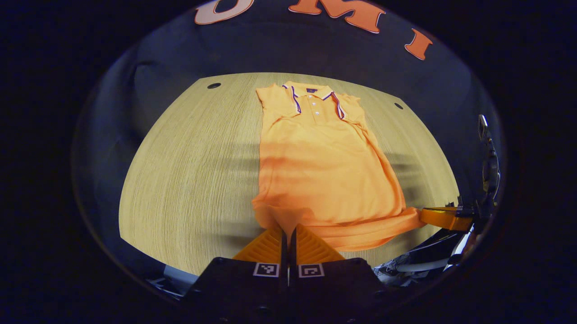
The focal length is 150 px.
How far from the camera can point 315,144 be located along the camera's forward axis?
29.8 cm

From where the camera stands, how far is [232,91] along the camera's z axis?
16.63 inches

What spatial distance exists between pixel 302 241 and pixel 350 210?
0.477ft

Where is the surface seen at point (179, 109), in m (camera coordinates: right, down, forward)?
(-0.372, -0.218, 0.351)

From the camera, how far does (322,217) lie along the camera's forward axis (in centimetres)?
21.1

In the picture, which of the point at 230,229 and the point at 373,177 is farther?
the point at 373,177

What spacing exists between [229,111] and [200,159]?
0.606ft

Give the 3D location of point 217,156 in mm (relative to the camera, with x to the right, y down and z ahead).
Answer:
(-144, -22, 266)

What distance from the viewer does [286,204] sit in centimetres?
22.1

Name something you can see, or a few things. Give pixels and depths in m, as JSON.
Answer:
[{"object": "worktop", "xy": [189, 171], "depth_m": 0.239}]

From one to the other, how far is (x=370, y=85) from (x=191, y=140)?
32.24 inches

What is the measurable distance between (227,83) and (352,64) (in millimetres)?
556

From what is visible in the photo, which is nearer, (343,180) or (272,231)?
(272,231)

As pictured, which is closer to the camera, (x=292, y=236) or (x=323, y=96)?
(x=292, y=236)

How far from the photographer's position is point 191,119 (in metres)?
0.32

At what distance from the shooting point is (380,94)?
0.55m

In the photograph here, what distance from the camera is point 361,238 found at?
17.7cm

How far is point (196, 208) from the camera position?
20.3 cm
